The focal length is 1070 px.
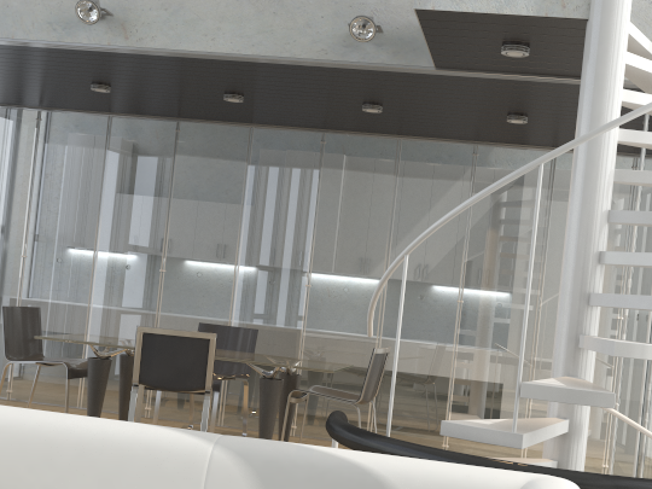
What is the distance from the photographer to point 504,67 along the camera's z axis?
248 inches

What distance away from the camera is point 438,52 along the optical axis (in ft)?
20.0

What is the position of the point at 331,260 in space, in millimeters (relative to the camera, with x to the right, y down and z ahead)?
(48, 139, 9343)

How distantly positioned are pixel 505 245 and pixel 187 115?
2974 mm

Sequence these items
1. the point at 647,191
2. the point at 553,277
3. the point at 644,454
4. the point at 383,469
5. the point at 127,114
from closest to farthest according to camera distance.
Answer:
the point at 383,469 → the point at 644,454 → the point at 647,191 → the point at 553,277 → the point at 127,114

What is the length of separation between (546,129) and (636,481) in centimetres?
466

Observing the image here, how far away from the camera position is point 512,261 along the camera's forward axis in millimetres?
9080

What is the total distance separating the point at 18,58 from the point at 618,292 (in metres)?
5.06

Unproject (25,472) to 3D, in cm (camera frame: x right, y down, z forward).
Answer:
(-108, 82, 384)

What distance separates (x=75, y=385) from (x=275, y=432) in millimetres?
1916

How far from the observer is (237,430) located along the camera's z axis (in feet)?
30.7

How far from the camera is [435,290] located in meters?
9.16

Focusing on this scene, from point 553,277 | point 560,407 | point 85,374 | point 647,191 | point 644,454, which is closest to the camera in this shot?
point 560,407

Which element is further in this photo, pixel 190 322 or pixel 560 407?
pixel 190 322

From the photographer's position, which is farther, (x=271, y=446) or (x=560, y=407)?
(x=560, y=407)

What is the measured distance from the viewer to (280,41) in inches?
264

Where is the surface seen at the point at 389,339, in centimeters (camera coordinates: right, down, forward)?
(55, 83, 924)

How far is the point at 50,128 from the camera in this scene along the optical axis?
32.4 feet

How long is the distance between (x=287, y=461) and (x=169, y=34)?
151 inches

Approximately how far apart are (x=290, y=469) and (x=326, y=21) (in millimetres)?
3654

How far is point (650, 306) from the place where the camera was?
4.47m

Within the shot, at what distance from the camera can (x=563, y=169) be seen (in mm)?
9063

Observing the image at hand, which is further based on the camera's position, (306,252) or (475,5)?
(306,252)
